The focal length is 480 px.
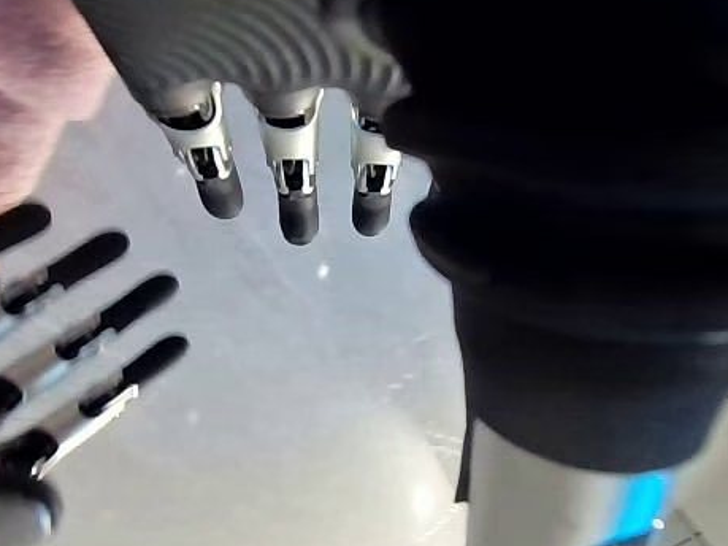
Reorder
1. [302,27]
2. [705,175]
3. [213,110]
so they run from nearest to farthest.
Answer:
[705,175]
[302,27]
[213,110]

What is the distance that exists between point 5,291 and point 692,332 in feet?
0.64

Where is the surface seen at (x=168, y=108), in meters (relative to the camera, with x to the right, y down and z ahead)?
(-0.043, -0.036, 0.106)

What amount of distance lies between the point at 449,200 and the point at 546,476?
0.174 ft

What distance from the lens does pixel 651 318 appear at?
6.2 centimetres

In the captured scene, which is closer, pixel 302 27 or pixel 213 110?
pixel 302 27

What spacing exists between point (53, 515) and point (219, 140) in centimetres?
10.5

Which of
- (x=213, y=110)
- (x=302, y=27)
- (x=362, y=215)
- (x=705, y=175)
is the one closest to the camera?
(x=705, y=175)

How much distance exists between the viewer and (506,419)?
8.4 centimetres

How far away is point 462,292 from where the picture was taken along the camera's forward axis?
0.246 ft

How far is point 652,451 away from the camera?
0.08 meters

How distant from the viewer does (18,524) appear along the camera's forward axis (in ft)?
0.31

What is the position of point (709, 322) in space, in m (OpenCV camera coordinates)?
(0.043, 0.006, 0.061)

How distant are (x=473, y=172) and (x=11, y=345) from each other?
1.083 ft

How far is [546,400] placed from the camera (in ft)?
0.25

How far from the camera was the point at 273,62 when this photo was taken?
0.290 feet

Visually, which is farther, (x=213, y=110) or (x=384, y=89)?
(x=213, y=110)

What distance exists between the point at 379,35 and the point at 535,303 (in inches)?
1.88

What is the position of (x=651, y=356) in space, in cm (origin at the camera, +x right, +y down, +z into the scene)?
(3.9, 1.2, 6.7)

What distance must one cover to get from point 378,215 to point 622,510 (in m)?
0.14

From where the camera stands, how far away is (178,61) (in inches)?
3.51

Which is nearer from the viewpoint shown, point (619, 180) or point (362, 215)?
point (619, 180)

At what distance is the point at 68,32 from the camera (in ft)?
0.48
